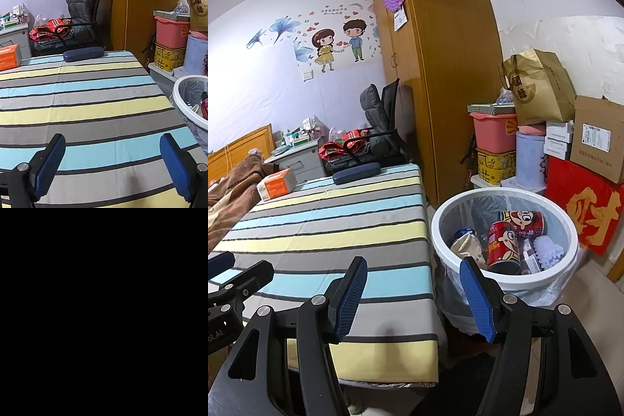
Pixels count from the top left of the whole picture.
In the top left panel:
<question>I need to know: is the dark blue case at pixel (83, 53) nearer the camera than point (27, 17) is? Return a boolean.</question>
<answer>True</answer>
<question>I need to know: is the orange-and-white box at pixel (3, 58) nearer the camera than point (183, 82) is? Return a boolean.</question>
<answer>False</answer>
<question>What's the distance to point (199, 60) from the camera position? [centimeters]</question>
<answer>About 82.1 centimeters</answer>
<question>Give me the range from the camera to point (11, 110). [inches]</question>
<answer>About 11.8 inches</answer>
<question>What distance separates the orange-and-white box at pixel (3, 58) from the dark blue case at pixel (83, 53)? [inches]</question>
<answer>About 11.3 inches</answer>
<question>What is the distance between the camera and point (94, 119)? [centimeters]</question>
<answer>About 28.3 centimeters</answer>
